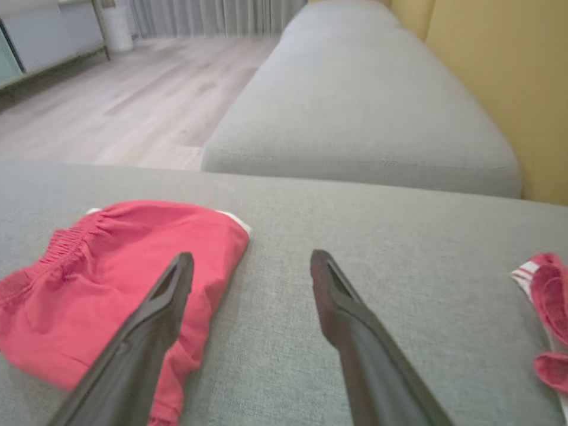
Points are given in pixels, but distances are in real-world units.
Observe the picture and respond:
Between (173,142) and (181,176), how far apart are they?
0.987 metres

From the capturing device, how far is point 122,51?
2744 millimetres

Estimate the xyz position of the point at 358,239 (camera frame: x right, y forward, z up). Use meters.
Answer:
(0.070, 0.284, -0.026)

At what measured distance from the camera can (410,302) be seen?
9.05 inches

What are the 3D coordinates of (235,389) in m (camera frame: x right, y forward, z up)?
(-0.030, 0.173, -0.111)

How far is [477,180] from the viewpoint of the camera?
19.27 inches

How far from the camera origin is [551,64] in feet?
1.730

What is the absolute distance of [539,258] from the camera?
0.827 feet

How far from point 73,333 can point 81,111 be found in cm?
190.9

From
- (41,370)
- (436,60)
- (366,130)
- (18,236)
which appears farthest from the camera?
(436,60)

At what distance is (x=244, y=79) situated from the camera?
1.954 metres

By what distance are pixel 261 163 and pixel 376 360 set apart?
47.0 centimetres

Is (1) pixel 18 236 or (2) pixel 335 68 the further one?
(2) pixel 335 68

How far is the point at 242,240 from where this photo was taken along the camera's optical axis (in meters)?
0.253

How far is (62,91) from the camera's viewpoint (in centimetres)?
190.4

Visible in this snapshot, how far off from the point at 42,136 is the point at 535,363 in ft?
6.168

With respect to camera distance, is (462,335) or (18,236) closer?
(462,335)

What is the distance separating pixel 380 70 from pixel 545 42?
302 millimetres

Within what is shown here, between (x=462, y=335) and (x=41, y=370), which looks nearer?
(x=41, y=370)

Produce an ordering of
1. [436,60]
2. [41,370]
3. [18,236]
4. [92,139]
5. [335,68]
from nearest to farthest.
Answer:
[41,370] → [18,236] → [335,68] → [436,60] → [92,139]

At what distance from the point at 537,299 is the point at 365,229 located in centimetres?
13.5

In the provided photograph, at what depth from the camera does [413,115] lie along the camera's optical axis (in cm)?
56.7

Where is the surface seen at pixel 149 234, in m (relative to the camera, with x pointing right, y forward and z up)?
(-0.113, 0.233, -0.018)
